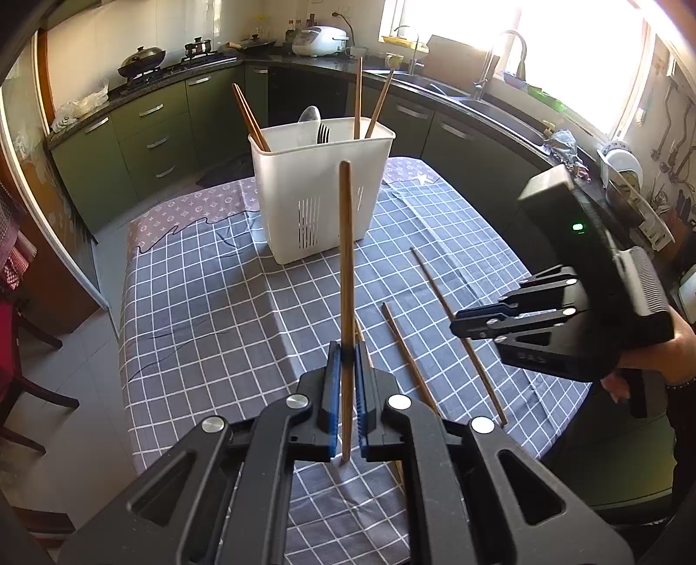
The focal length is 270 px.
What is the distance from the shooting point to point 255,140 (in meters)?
0.220

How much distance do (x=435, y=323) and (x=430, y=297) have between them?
0.037 meters

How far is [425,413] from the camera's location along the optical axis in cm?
7.2

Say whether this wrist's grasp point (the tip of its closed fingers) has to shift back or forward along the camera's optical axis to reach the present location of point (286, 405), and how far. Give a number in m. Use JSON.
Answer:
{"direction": "back", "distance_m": 0.055}

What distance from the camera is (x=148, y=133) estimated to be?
3.333 feet

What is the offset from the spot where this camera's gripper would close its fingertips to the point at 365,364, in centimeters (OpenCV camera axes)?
(0.8, -0.4, -3.0)

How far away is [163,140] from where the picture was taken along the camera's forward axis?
112.7 centimetres

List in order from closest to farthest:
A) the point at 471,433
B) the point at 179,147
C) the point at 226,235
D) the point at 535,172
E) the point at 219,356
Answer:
the point at 471,433 → the point at 219,356 → the point at 226,235 → the point at 535,172 → the point at 179,147

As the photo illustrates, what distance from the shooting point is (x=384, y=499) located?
185 mm

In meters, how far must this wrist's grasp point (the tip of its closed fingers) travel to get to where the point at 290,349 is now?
0.149

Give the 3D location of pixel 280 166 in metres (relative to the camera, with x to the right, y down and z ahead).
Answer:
(-0.056, -0.102, 0.211)

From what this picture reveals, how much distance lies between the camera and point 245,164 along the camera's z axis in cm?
164.9

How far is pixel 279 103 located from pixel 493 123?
1.102 metres

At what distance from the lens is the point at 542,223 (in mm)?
100

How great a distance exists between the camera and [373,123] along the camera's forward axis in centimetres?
26.0

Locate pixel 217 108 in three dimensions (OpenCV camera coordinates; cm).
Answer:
(-79.7, -109.0, 125.4)

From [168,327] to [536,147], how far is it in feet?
3.262

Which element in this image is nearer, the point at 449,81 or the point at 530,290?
the point at 530,290

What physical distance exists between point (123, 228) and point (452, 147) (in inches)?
71.78

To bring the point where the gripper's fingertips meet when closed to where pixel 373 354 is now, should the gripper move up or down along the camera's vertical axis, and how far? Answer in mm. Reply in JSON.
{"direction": "down", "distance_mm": 38}

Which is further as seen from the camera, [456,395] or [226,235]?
[226,235]

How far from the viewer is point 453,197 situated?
0.466m

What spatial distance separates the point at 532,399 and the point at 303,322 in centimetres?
29.7

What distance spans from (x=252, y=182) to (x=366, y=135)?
0.237 meters

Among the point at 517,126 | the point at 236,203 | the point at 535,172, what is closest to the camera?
the point at 236,203

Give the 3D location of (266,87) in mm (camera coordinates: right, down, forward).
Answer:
(-446, -1115, 1160)

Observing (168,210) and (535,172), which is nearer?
(168,210)
